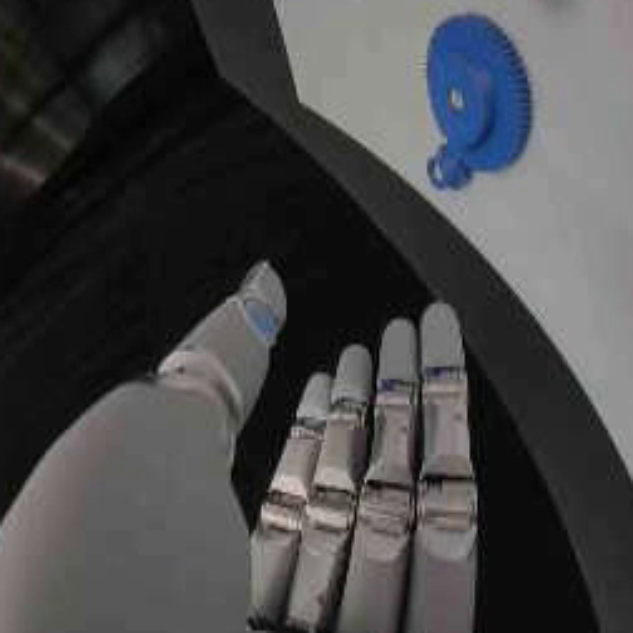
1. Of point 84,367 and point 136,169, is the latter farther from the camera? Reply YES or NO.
YES
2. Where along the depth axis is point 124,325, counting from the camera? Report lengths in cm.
The z-distance from the camera to point 124,325 is 86.9 centimetres.
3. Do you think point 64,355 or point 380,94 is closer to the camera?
Between point 64,355 and point 380,94, the one that comes first in depth is point 380,94.
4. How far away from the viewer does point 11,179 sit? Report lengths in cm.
In this image, the depth of point 11,179 is roughly 94.4 centimetres.
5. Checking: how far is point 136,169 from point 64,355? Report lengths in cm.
Going straight from point 136,169 to point 64,355 covers 72.3 centimetres.
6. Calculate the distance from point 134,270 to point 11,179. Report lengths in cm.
The actual distance between point 134,270 and point 11,179 is close to 66.1 centimetres.
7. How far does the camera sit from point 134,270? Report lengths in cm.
The distance from the camera to point 134,270 comes out to 97.4 centimetres.
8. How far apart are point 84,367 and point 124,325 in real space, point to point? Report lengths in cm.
As the crow flies, point 84,367 to point 124,325 is 16.2 centimetres.
